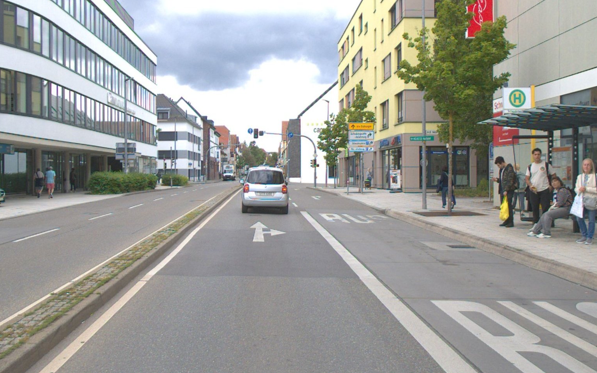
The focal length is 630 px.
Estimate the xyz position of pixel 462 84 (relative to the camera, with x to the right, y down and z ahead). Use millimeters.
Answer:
(5281, -3157, 20342)

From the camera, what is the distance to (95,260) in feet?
34.5

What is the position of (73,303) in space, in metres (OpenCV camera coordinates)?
(-2.31, 1.15, 6.45)

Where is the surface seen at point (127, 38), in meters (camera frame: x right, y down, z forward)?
(-17.05, -14.06, 61.90)

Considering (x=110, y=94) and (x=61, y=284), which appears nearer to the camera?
(x=61, y=284)

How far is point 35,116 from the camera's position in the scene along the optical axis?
123 feet

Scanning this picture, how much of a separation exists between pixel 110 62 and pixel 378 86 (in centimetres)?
2386

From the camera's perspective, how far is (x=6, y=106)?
35.5 metres

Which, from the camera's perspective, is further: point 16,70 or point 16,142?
point 16,70

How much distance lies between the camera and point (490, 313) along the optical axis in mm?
6970

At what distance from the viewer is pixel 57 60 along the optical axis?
4108 cm

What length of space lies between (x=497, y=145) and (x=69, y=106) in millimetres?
31348

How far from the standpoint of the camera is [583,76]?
56.4ft

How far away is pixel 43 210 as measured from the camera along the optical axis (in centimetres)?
2611

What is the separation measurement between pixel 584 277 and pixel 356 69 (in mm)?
52447

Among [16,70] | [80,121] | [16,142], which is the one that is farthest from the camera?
[80,121]

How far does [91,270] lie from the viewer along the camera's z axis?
9448 mm

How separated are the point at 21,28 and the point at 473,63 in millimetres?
32749

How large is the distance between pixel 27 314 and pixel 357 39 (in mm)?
55506

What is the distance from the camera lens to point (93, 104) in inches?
1964

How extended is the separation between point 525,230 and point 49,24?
34.7 metres

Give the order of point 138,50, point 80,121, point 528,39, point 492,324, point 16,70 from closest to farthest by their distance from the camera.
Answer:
point 492,324
point 528,39
point 16,70
point 80,121
point 138,50

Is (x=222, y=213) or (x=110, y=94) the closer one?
(x=222, y=213)
